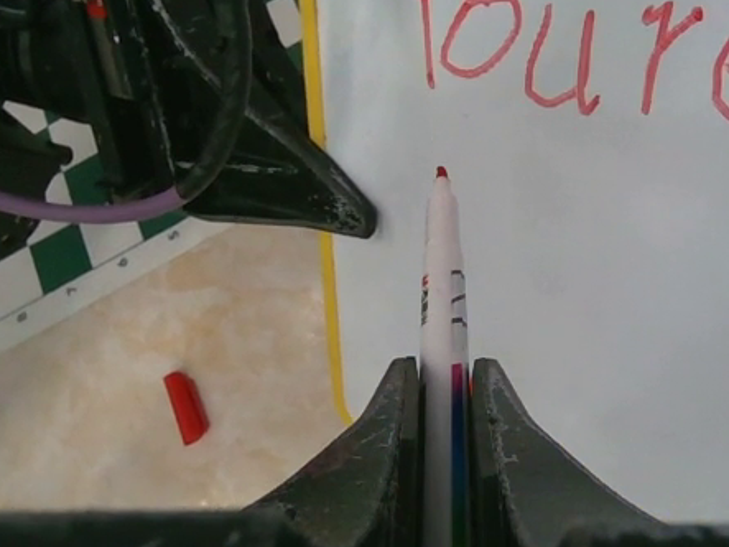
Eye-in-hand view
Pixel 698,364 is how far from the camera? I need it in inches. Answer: It's 9.8 in away.
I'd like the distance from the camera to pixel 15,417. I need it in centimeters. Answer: About 46.4 cm from the camera.
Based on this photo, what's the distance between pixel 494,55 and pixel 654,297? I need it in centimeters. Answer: Around 10.2 cm, point to point.
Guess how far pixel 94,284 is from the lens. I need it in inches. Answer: 18.4 in or so.
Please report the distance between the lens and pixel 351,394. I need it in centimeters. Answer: Looks like 34.8 cm.
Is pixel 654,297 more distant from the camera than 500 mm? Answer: No
